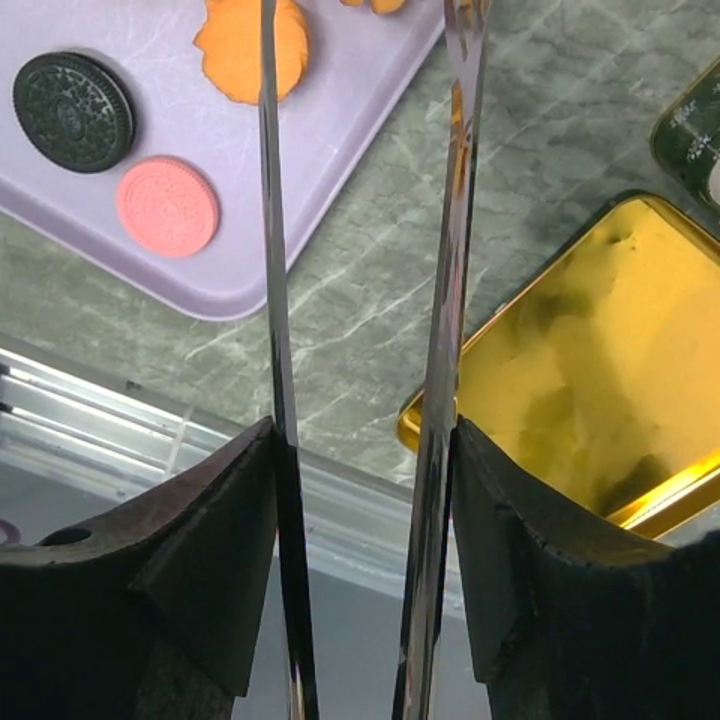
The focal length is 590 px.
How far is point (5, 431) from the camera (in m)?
0.355
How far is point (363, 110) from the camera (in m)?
0.236
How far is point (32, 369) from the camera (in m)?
0.328
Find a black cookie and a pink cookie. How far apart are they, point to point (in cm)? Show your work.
Black cookie: pixel (72, 108), depth ≈ 23.3 cm
Pink cookie: pixel (167, 203), depth ≈ 25.9 cm
Offset across the image ≈ 4.2 cm
Depth offset = 25.9 − 23.3 = 2.6 cm
Distance = √(offset across the image² + depth offset²) = √(4.2² + 2.6²) = 4.9 cm
